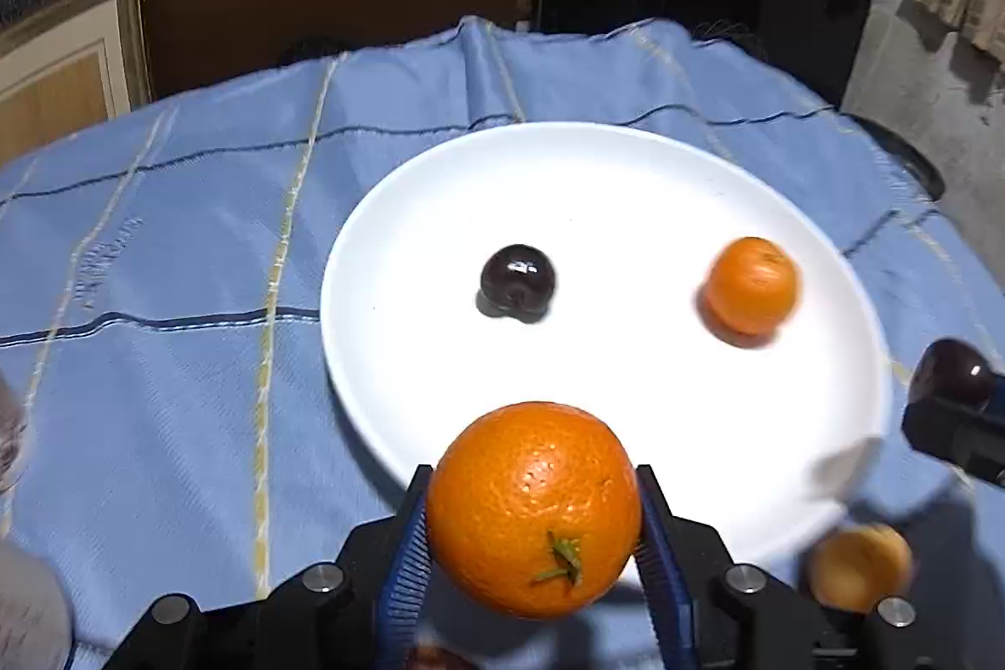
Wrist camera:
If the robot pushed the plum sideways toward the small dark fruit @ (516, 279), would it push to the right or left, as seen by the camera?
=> Left
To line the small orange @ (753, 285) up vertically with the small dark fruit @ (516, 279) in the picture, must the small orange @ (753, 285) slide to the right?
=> No
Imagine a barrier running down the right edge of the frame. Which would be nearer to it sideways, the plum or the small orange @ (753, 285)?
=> The plum
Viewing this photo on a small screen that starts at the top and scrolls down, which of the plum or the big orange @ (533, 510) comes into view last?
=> The big orange
